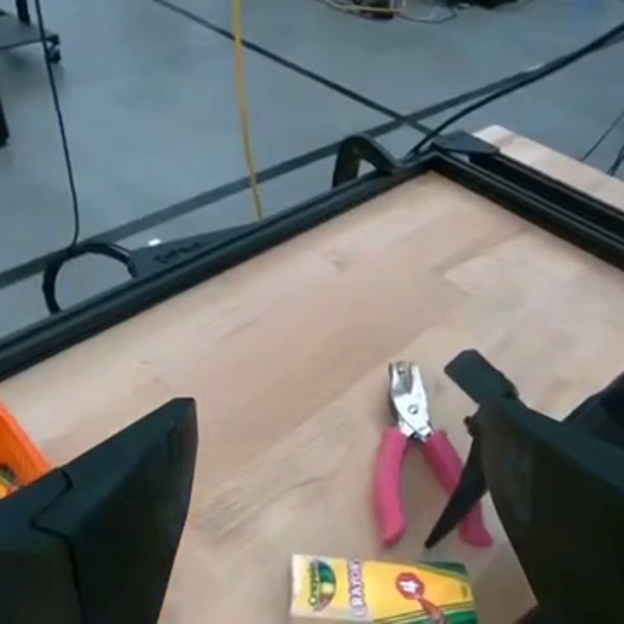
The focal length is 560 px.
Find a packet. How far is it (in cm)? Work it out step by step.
Location: (382, 588)
Opposite edges: (292, 588), (472, 596)
Size in pixels = √((472 - 292)² + (596 - 588)²) = 180 px
True size ≈ 9.4 cm
Depth = focal length · true size / size in pixels = 560 · 9.4 / 180 = 29.2 cm
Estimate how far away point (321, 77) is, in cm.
309.5
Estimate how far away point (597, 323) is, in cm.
48.1
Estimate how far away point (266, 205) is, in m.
2.130
